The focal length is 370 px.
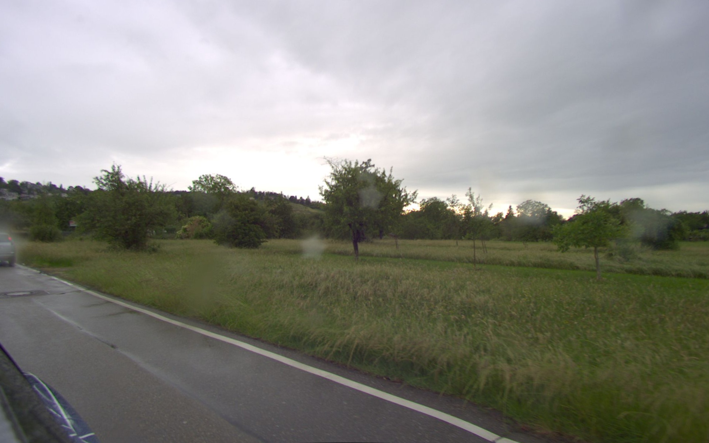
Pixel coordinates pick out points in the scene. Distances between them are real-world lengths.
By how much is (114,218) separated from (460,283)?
2122cm

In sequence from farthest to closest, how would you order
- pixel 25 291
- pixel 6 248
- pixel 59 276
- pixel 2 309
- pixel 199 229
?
pixel 199 229 → pixel 6 248 → pixel 59 276 → pixel 25 291 → pixel 2 309

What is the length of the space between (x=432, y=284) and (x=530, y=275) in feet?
27.3

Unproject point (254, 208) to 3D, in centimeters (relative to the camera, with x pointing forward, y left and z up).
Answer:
(3163, 810, 100)

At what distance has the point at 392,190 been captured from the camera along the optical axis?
2076cm

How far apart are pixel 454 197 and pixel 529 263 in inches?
268

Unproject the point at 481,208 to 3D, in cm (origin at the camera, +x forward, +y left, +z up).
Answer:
(1768, -636, 55)

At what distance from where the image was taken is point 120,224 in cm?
2249

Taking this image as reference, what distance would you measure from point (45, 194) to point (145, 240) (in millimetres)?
20913

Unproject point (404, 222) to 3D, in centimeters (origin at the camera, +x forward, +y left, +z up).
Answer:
(2289, -346, -11)

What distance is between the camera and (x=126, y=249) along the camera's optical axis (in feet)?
77.7

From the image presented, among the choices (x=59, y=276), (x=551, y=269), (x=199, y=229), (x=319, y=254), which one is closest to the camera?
(x=59, y=276)

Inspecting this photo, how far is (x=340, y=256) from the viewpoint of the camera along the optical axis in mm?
29129

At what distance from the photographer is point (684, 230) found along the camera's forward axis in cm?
3673

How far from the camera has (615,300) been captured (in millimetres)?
7829

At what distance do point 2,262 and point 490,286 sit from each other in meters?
20.1

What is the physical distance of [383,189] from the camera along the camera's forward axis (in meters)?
22.5

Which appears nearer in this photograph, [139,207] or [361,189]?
[361,189]

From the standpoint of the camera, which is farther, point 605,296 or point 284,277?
point 284,277

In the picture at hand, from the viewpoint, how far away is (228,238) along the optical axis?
2950 cm

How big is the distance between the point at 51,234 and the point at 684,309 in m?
44.9

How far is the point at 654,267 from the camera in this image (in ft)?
55.2
